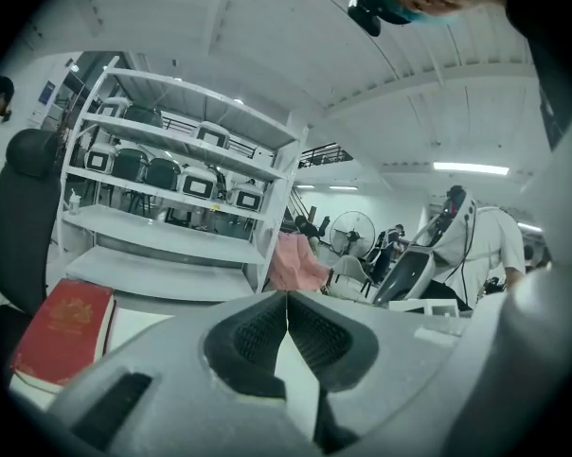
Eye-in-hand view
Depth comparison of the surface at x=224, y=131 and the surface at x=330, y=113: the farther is the surface at x=330, y=113.
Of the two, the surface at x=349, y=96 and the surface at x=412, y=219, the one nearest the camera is the surface at x=349, y=96.
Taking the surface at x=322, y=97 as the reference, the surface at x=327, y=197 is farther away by fourteen feet.
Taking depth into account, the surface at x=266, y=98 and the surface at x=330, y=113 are three feet apart.
